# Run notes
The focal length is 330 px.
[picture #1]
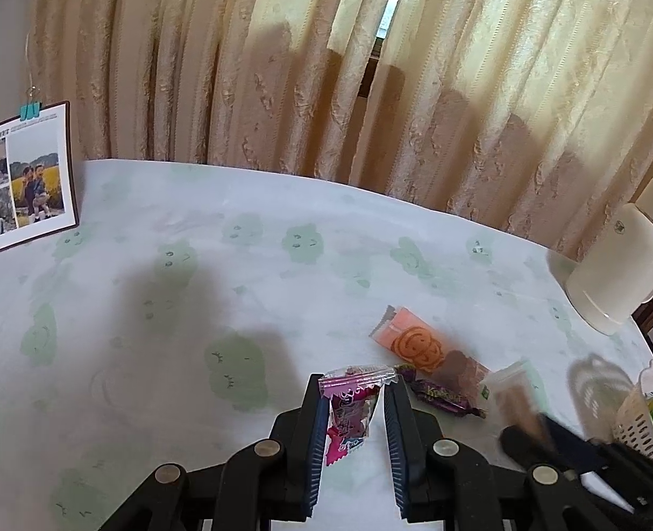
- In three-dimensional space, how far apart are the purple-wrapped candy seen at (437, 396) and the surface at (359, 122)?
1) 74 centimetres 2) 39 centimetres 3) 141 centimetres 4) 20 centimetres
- 1)
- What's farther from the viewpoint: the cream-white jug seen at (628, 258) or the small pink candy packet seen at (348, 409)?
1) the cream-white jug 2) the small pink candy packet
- 1)
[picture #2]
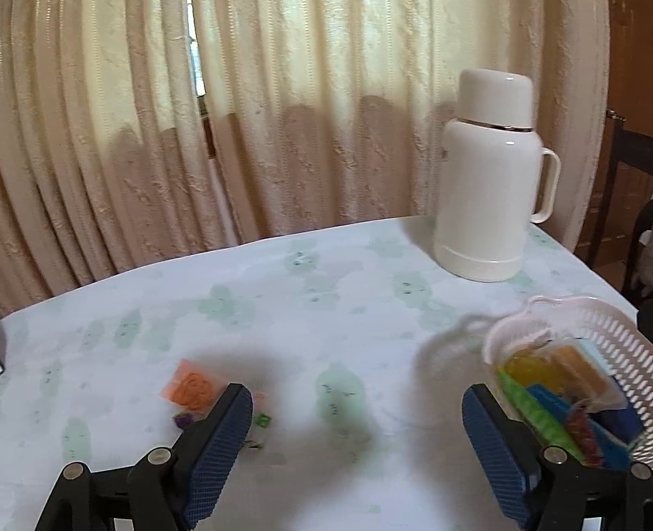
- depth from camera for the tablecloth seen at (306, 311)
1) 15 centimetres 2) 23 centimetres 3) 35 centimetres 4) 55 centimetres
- 3)
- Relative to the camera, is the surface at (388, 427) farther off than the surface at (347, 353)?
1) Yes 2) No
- 2)
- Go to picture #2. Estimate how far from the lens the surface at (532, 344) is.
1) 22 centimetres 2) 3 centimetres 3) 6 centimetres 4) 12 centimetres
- 1)
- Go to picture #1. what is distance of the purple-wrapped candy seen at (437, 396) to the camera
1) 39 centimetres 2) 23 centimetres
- 2)
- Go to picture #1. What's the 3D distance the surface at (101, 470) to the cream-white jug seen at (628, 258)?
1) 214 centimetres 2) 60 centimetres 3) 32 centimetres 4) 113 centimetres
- 2)
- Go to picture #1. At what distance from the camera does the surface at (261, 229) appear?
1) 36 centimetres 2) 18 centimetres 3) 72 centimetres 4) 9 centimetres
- 1)
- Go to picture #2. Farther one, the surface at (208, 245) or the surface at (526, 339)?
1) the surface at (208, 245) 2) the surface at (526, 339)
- 1)
